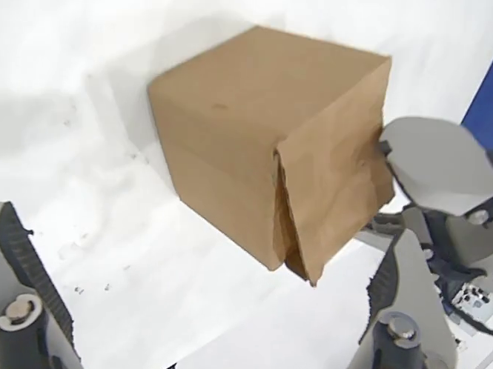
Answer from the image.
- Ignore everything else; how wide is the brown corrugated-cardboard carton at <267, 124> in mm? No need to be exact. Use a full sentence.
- The brown corrugated-cardboard carton at <267, 124> is roughly 125 mm across.
